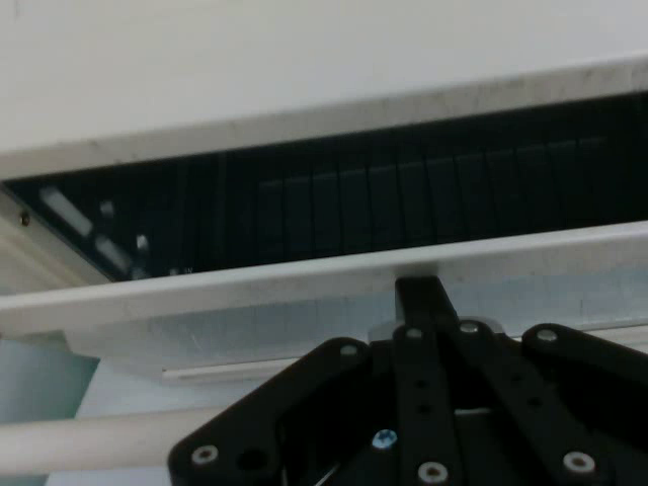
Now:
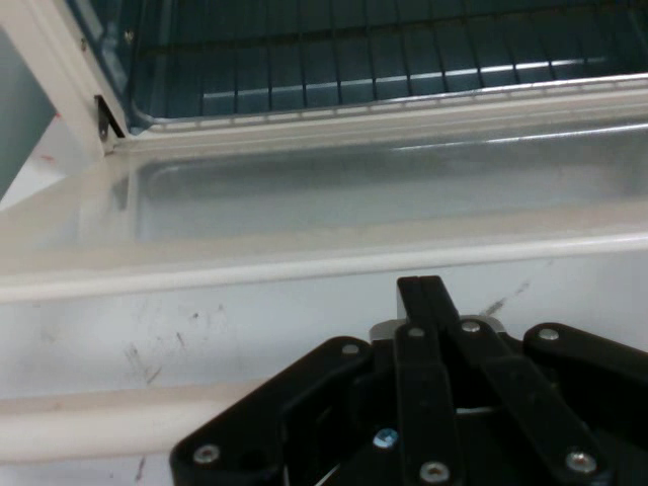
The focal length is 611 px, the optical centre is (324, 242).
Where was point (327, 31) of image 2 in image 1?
[368, 244]
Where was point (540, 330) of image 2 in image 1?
on the gripper
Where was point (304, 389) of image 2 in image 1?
on the gripper
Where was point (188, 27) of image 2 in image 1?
[239, 241]
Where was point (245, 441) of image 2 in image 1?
on the gripper
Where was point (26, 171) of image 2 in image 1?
[101, 370]
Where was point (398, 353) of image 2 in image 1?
on the gripper
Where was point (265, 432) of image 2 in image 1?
on the gripper
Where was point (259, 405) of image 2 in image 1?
on the gripper
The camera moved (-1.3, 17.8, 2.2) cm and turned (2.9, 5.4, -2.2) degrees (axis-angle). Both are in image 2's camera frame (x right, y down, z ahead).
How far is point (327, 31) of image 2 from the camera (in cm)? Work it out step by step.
Same point in image 1: (368, 244)
Lens distortion: small
Without the rotation = (368, 244) rotated by (-2.9, -5.4, 2.2) degrees = (310, 276)
Disparity in y = 276 - 31 = 245 px
Pixels from centre = 276 - 242 = 34 px
Depth = (focal length * move down - pixels from centre * move ahead) / disparity = (611 * 17.8 - 34 * 2.2) / 245 = (10875.8 - 74.8) / 245 = 10801 / 245 = 44.1 cm
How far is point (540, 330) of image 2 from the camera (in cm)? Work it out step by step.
Same point in image 1: it moves with the camera, so can't triangulate
Estimated depth: about 14.8 cm
